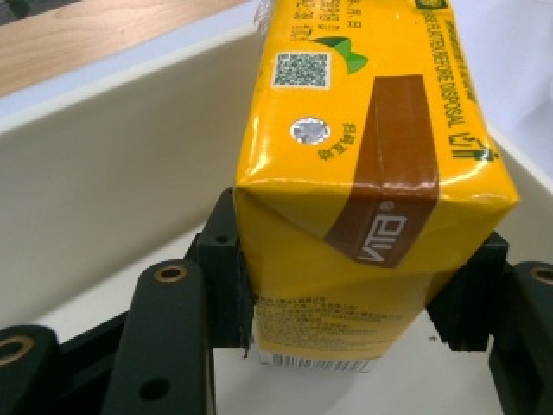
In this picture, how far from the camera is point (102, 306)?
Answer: 6.0in
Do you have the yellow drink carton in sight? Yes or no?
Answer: yes
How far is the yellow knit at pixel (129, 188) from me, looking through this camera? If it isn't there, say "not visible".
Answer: not visible
